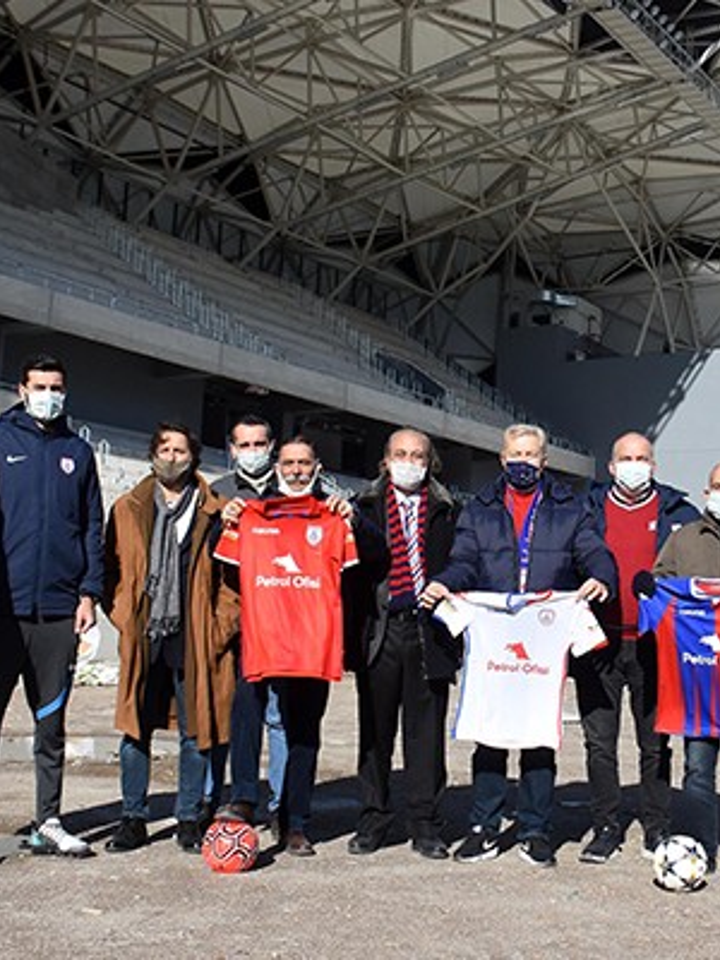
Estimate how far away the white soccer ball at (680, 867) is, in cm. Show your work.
Edge pixels: (652, 864), (708, 864)
Actual span ≈ 24.3 cm
Span in the image = 708 − 652 = 56 px
Focal length ≈ 1210 px
Distance from the camera = focal length × actual span ÷ span in the image = 1210 × 24.3 ÷ 56 = 525.1 cm
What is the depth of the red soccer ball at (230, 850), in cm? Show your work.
Edge pixels: (200, 849), (261, 849)
Actual span ≈ 25.9 cm
Span in the image = 261 − 200 = 61 px
Distance from the camera = focal length × actual span ÷ span in the image = 1210 × 25.9 ÷ 61 = 513.8 cm
